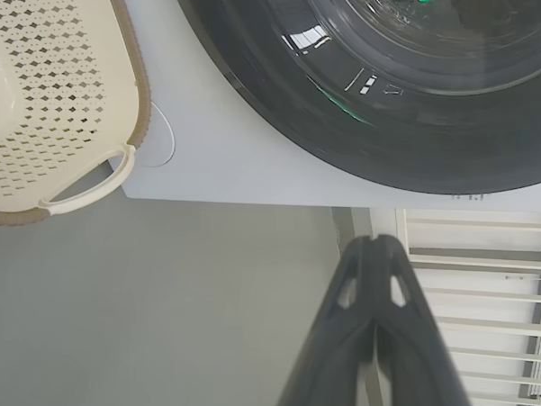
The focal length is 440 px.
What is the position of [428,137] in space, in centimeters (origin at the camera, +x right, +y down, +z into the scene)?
(14.2, -5.9, 38.2)

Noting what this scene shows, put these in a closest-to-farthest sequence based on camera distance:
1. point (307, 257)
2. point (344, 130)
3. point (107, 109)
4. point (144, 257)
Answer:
1. point (344, 130)
2. point (107, 109)
3. point (144, 257)
4. point (307, 257)

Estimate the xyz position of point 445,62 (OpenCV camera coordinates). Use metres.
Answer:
(0.161, -0.131, 0.382)

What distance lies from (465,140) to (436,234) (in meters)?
1.334

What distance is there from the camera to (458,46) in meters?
0.376

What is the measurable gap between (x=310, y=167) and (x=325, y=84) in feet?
0.424

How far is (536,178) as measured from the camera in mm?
352

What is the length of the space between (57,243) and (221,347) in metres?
0.445

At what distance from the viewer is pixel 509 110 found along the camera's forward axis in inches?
13.60

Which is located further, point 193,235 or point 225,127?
point 193,235

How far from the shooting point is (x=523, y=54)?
0.339 metres

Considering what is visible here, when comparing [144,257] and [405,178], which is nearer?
[405,178]

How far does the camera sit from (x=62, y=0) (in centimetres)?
45.7

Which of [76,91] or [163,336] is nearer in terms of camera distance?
[76,91]

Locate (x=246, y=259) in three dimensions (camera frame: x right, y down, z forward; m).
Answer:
(-0.046, 0.123, 1.003)

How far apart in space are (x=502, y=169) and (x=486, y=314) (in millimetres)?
1607

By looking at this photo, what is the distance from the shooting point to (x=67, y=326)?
1.955 feet

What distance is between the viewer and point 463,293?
5.521 feet

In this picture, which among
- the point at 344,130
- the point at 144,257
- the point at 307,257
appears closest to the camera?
the point at 344,130

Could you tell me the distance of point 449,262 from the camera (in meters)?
1.628

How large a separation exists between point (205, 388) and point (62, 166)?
1.846ft

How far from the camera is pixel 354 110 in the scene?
0.394 meters

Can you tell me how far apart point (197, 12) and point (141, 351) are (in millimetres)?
512
